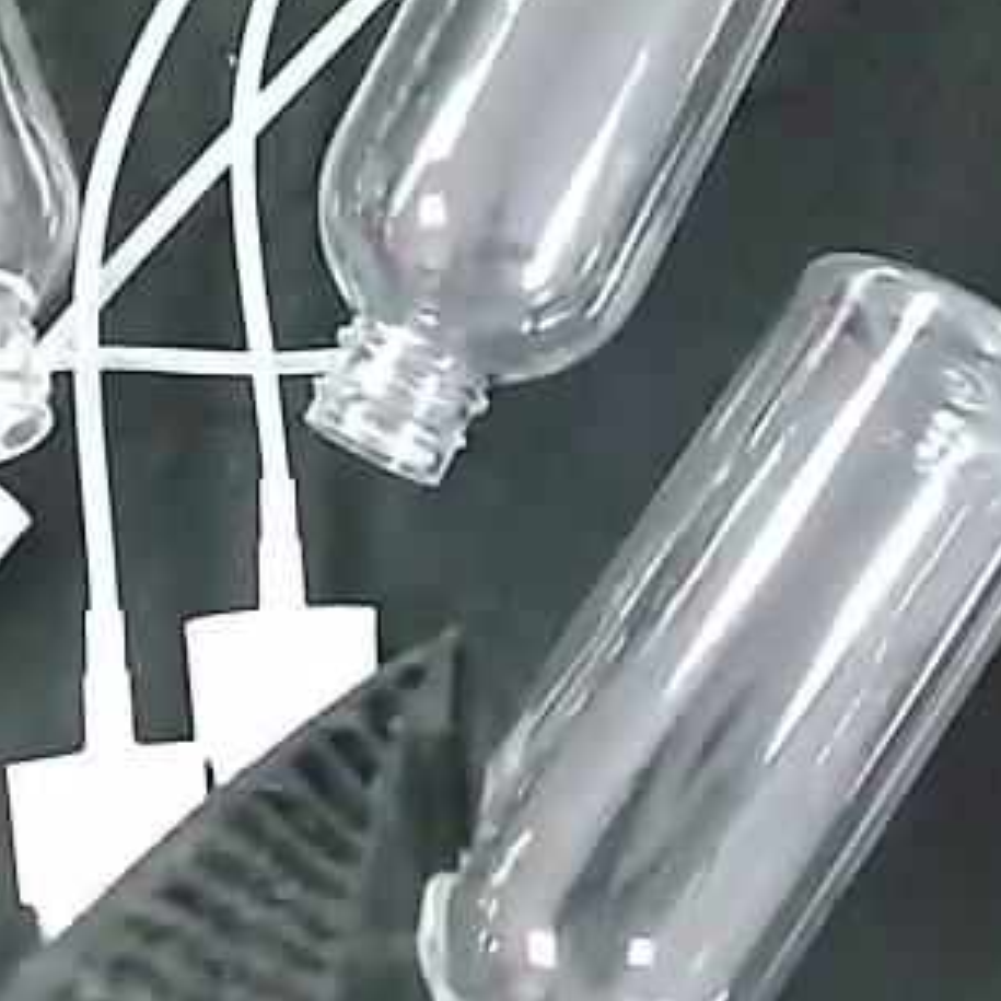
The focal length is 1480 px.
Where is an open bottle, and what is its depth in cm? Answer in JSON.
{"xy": [789, 671], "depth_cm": 15.8}
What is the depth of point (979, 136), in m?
0.200
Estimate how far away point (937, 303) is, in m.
0.159
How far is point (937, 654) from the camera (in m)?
0.161
